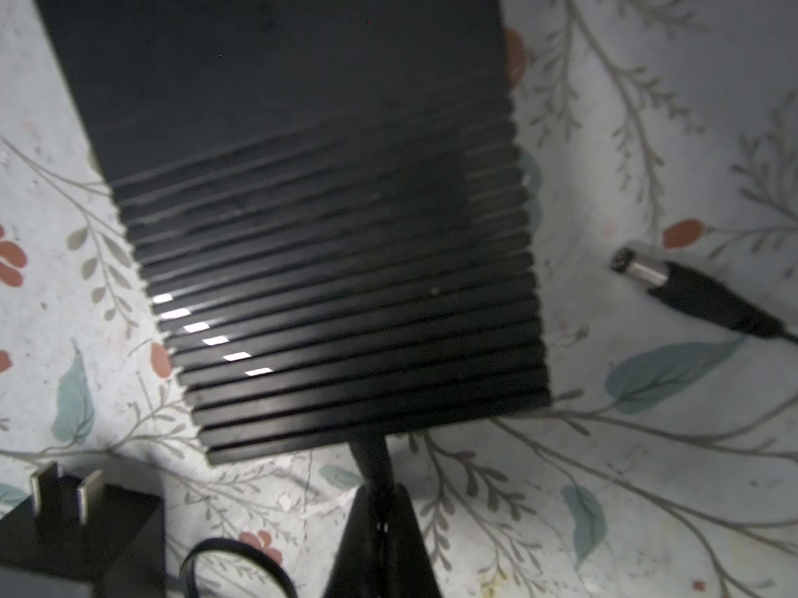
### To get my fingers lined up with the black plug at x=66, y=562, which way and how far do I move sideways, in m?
left: 0.076

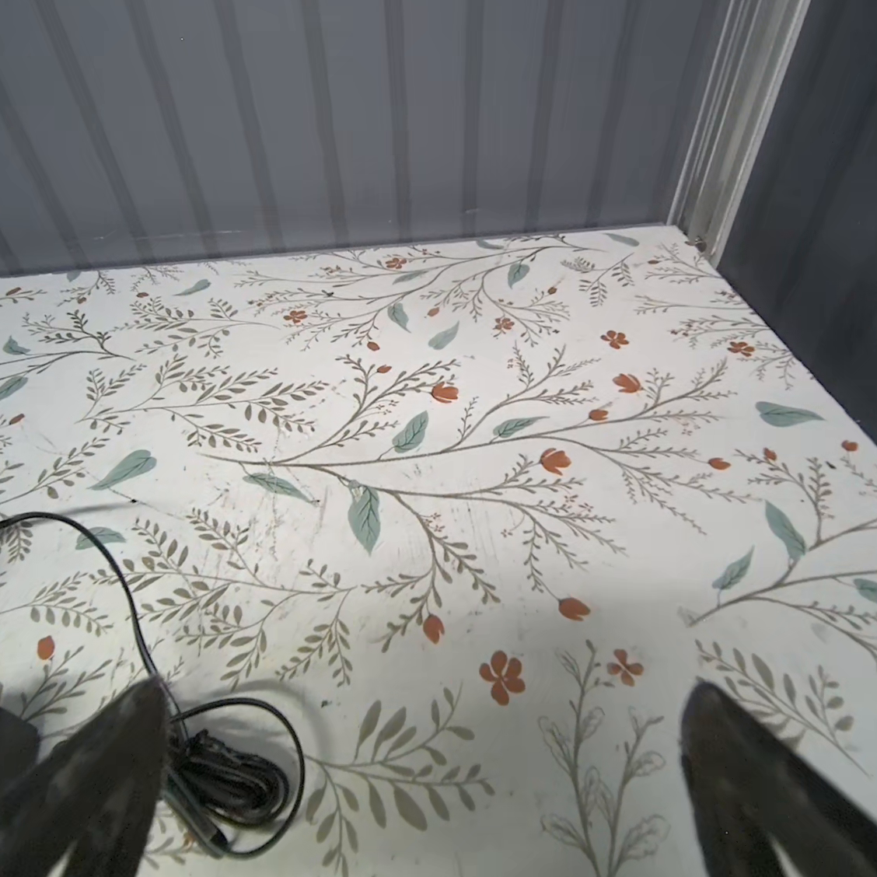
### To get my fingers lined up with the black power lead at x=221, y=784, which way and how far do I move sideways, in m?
left: 0.064

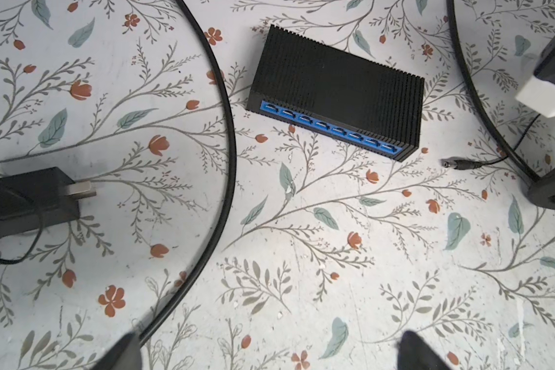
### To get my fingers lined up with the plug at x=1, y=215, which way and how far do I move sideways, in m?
left: 0.152

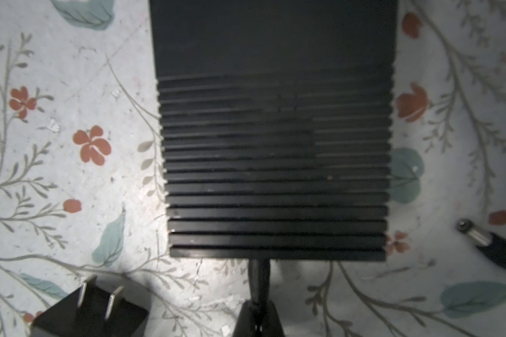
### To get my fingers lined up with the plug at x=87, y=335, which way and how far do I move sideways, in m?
left: 0.066

